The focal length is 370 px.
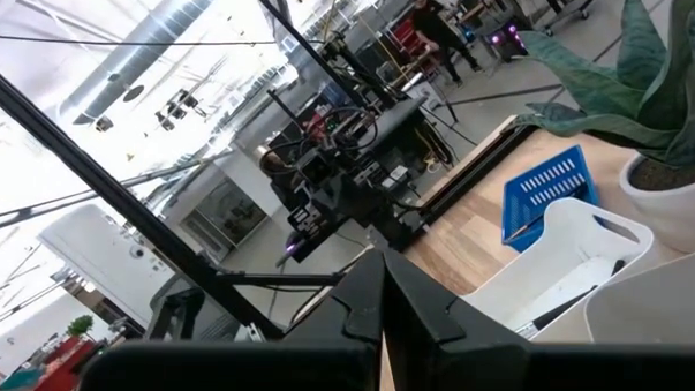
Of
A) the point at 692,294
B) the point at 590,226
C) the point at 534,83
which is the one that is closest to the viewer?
the point at 692,294

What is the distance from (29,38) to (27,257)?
5.915 ft

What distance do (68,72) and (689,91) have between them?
4124mm

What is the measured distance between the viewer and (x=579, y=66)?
32.7 centimetres

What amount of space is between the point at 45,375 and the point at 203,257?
2.686 m

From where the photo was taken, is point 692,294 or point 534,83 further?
point 534,83

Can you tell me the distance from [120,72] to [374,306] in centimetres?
418.6

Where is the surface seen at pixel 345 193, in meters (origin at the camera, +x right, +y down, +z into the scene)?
(-0.003, -0.003, 0.588)

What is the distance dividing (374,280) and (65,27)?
4027mm

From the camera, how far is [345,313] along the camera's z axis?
0.067 m

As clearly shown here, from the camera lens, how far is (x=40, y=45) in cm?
297.0

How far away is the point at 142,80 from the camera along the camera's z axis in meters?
3.667

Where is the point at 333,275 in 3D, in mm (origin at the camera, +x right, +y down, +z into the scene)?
(-30, 175, 820)

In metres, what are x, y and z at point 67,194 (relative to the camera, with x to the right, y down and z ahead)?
(-2.433, -0.009, 3.222)

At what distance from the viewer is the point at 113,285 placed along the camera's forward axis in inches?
136.61

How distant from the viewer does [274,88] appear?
4158 millimetres

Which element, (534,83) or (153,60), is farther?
(153,60)

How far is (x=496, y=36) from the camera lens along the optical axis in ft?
13.166

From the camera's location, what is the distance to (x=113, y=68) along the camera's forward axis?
3.435m

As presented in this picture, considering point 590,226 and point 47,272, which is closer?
point 590,226

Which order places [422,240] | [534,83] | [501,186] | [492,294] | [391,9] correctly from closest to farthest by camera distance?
[492,294], [501,186], [422,240], [534,83], [391,9]

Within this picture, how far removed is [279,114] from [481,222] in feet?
12.449

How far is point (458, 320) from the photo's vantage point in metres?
0.065
